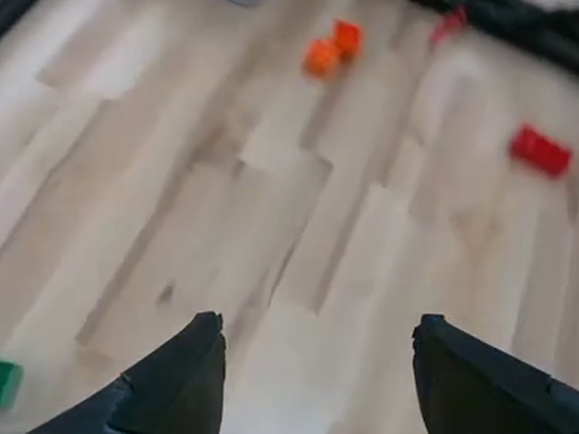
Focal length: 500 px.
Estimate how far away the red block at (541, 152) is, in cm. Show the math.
Actual size ≈ 6.5 cm
Opposite edges: (515, 137), (567, 168)
Size in pixels = sqrt((567 - 515)^2 + (168 - 137)^2) = 61 px
Distance = focal length * actual size / size in pixels = 500 * 6.5 / 61 = 53.3 cm
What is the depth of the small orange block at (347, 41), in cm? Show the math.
Actual size ≈ 4.4 cm
Opposite edges: (347, 22), (347, 60)
Size in pixels = 60 - 22 = 38 px
Distance = focal length * actual size / size in pixels = 500 * 4.4 / 38 = 57.9 cm
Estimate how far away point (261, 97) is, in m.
0.530
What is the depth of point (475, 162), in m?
0.544
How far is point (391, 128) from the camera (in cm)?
54.4
